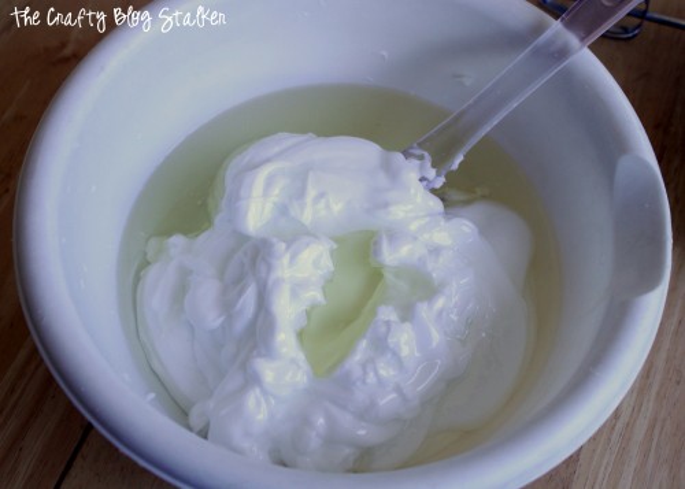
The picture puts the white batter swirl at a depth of 38.8 cm.
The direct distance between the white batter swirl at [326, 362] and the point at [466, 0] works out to 14.8 cm.
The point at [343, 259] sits 41.9 cm from the camera.
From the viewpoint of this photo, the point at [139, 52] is 40.7 cm away.
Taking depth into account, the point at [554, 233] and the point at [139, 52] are 17.0 cm apart.
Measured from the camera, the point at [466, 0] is 42.6 cm away.
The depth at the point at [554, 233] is 43.2 cm.
